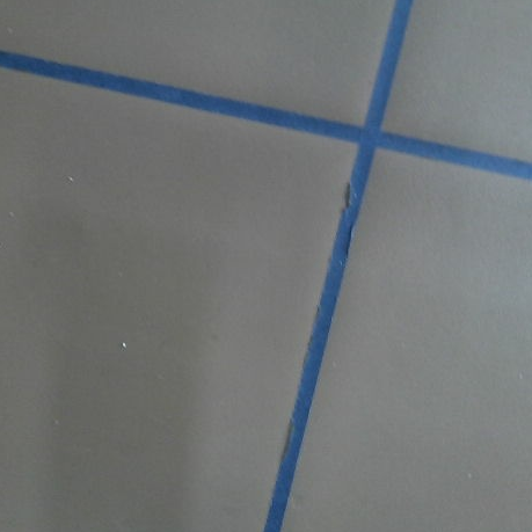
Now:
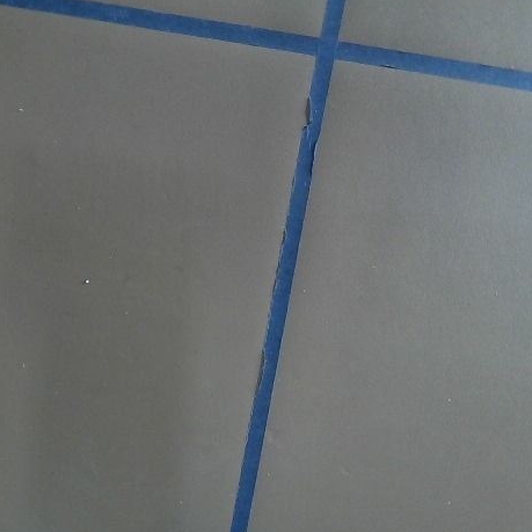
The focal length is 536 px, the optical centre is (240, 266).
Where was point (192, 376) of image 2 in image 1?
[221, 439]
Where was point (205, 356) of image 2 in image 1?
[235, 420]
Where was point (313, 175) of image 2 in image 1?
[349, 255]
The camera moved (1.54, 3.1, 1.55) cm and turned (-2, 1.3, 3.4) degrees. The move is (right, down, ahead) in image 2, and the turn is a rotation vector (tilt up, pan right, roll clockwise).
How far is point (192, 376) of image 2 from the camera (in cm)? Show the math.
In image 1: (221, 439)
Lens distortion: small
Without the rotation = (221, 439) rotated by (2, -1.3, -3.4) degrees = (219, 420)
Disparity in y = 420 - 376 = 44 px
Pixels from centre = 420 - 266 = 154 px
Depth = (focal length * move down - pixels from centre * move ahead) / disparity = (536 * 3.1 - 154 * 1.55) / 44 = (1661.6 - 238.7) / 44 = 1422.9 / 44 = 32.3 cm
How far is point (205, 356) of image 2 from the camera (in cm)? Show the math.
In image 1: (235, 420)
Lens distortion: small
Without the rotation = (235, 420) rotated by (2, -1.3, -3.4) degrees = (231, 400)
Disparity in y = 400 - 356 = 44 px
Pixels from centre = 400 - 266 = 134 px
Depth = (focal length * move down - pixels from centre * move ahead) / disparity = (536 * 3.1 - 134 * 1.55) / 44 = (1661.6 - 207.7) / 44 = 1453.9 / 44 = 33.0 cm
